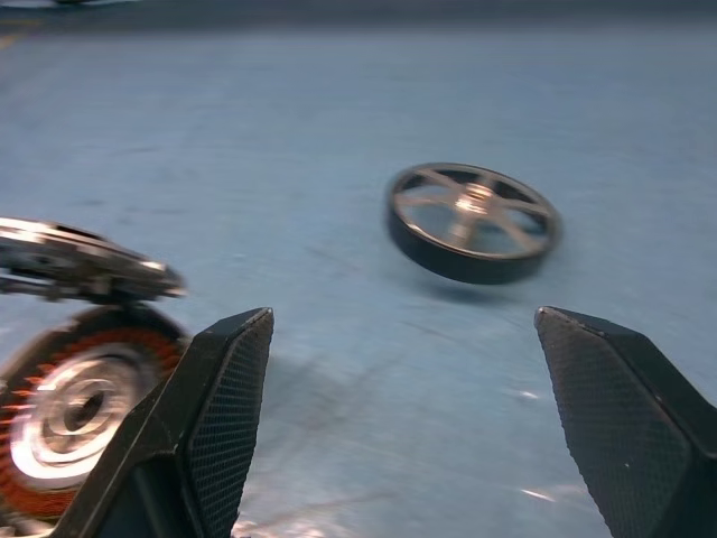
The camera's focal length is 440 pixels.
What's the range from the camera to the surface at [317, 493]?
about 170 millimeters

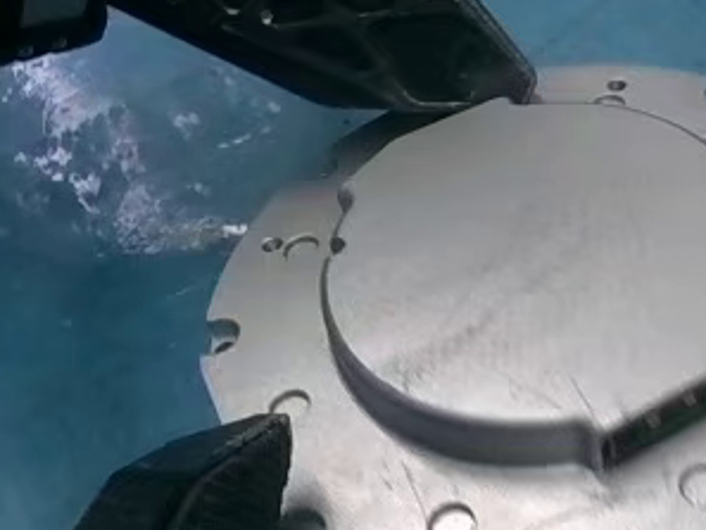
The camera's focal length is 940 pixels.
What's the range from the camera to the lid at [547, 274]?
about 115 millimeters

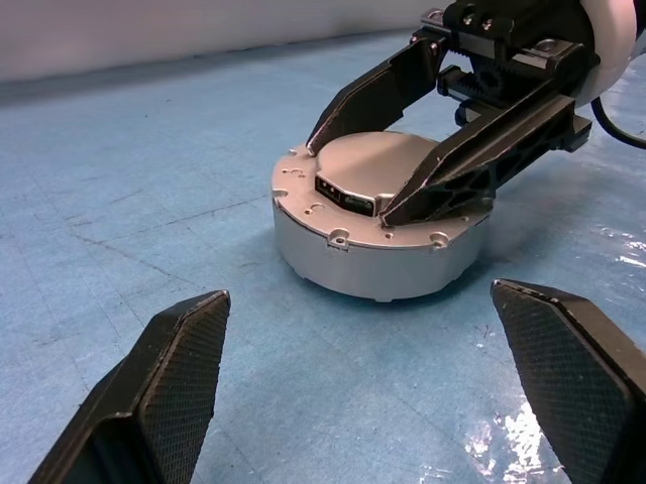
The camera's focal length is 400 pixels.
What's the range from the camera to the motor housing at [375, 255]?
about 135 millimeters

